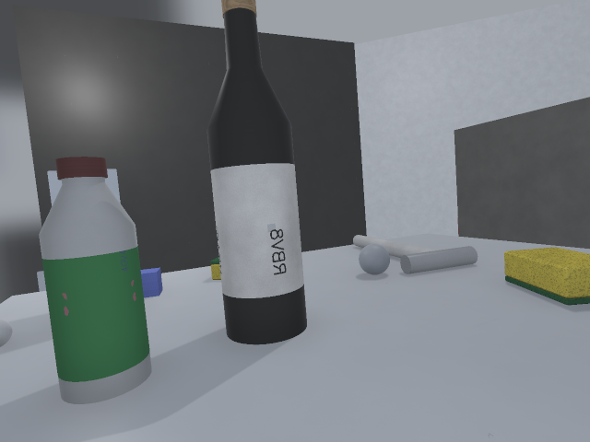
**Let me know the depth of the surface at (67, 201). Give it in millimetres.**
approximately 227 mm

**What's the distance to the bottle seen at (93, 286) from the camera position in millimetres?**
approximately 224 mm

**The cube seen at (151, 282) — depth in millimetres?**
approximately 479 mm

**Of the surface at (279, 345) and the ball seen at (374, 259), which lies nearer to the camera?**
the surface at (279, 345)

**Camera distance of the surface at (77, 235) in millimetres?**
approximately 220 mm

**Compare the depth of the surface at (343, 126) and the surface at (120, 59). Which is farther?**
the surface at (343, 126)

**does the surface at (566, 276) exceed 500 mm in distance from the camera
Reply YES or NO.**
NO

